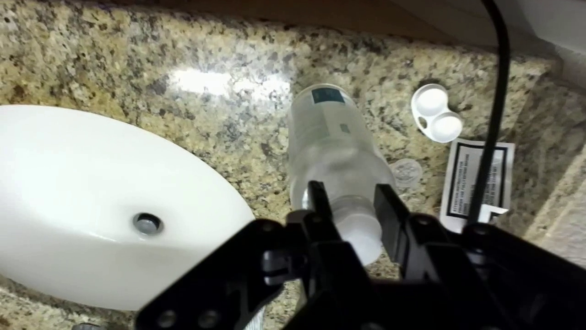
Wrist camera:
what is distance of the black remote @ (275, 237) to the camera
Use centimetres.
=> not visible
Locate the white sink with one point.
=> (91, 184)
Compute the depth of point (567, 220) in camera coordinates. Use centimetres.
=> 27 centimetres
